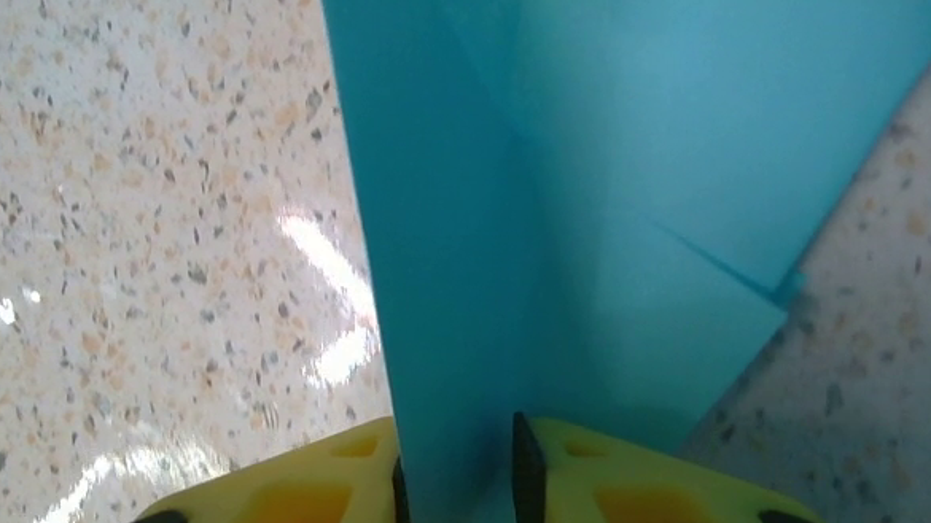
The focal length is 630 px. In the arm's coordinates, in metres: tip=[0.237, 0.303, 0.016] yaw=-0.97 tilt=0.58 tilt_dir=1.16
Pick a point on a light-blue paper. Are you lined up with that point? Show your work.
Light-blue paper: pixel (627, 50)
Spot straight below the gripper: (468, 447)
Error right in the picture ≈ 0.024 m
Error up in the picture ≈ 0.058 m
Picture right, in the arm's axes = (cos(yaw), sin(yaw)) = (cos(-0.97), sin(-0.97)) = (0.565, -0.825)
Picture up, in the arm's axes = (-sin(yaw), cos(yaw)) = (0.825, 0.565)
Move = error right · picture right + error up · picture up = 0.024 · (0.565, -0.825) + 0.058 · (0.825, 0.565) = (0.061, 0.013) m
Goal = tip + move = (0.237, 0.303) + (0.061, 0.013) = (0.298, 0.316) m
Length of the move = √(0.061² + 0.013²) = 0.062 m
Lined up (within 0.02 m)? 0.062 ≥ 0.02, so no
